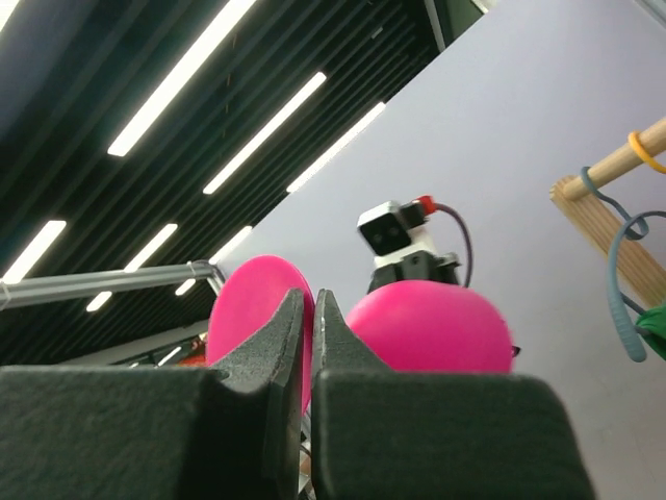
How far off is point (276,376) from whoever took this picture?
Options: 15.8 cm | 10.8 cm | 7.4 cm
7.4 cm
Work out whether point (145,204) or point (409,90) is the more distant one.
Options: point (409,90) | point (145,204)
point (145,204)
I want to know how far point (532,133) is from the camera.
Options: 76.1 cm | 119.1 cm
76.1 cm
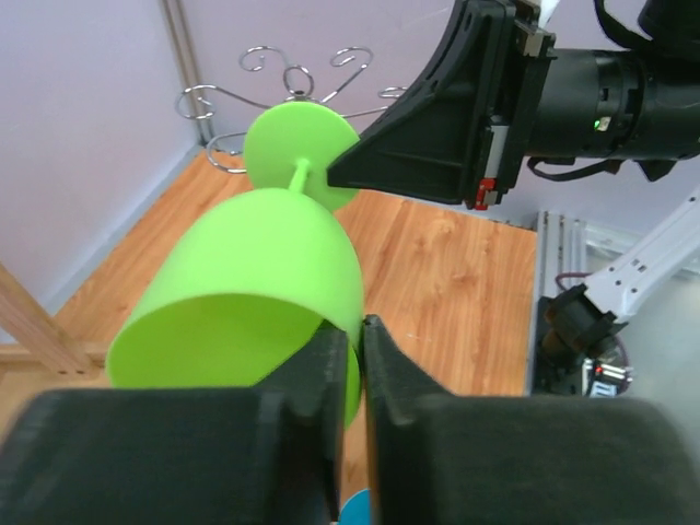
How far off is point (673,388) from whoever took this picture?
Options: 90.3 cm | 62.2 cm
62.2 cm
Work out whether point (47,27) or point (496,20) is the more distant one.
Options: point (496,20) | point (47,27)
point (47,27)
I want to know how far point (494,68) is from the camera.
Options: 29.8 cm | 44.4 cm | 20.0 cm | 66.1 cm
20.0 cm
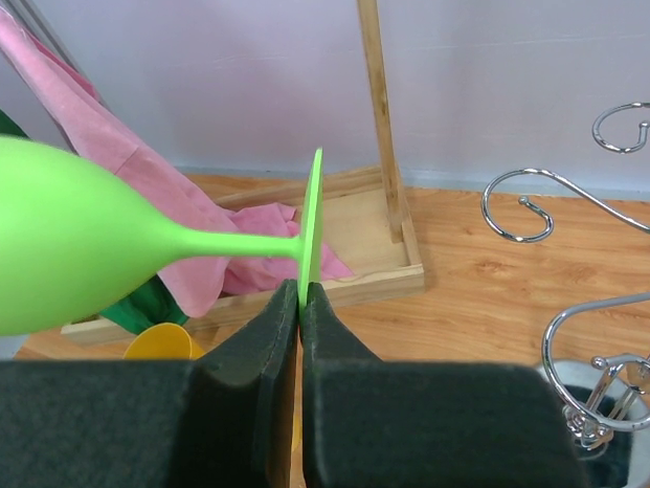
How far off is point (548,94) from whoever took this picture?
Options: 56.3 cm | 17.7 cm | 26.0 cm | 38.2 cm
56.3 cm
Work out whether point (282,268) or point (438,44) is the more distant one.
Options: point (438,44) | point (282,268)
point (282,268)
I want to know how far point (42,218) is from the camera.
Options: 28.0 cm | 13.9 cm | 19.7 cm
13.9 cm
